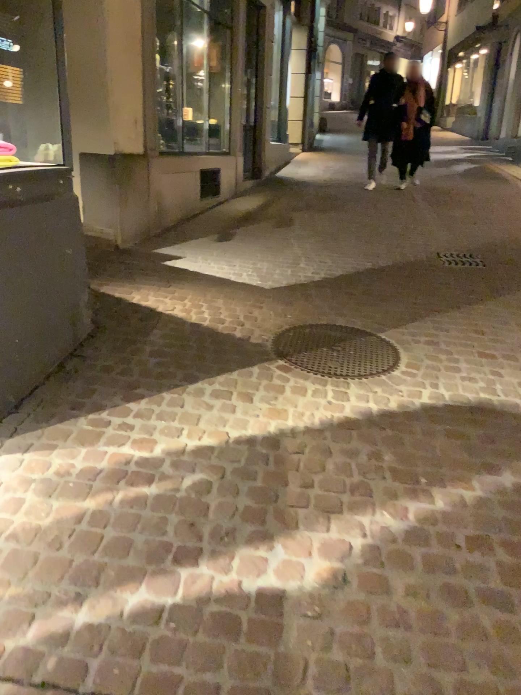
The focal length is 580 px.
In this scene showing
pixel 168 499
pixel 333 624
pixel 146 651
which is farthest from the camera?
pixel 168 499

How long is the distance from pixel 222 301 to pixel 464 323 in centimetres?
152

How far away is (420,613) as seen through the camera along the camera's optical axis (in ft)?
5.18

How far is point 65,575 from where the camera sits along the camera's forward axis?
1648 millimetres

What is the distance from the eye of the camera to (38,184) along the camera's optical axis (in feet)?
8.54

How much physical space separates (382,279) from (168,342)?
6.39 feet

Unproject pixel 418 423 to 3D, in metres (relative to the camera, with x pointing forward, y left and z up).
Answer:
(2.50, -0.69, -0.36)

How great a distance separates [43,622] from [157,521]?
461 mm

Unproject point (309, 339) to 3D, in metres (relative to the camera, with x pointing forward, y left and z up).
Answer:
(3.25, -0.28, 0.00)

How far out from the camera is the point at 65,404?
8.18 feet

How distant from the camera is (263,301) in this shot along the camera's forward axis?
3777mm

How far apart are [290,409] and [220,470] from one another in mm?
527

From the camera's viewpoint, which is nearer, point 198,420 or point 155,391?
point 198,420

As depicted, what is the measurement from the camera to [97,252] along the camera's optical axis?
15.0 feet

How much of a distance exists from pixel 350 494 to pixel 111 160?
3.68 metres

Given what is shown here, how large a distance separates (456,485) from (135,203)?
3.74m

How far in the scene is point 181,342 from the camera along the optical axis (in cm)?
312

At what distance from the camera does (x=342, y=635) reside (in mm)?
1505

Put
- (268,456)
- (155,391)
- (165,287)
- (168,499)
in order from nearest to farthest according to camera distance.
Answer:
(168,499) → (268,456) → (155,391) → (165,287)

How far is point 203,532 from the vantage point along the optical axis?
6.02ft

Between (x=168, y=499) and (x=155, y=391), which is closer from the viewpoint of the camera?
(x=168, y=499)

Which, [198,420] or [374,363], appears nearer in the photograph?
[198,420]

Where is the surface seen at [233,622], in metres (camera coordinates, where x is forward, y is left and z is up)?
(1.53, 0.07, -0.75)
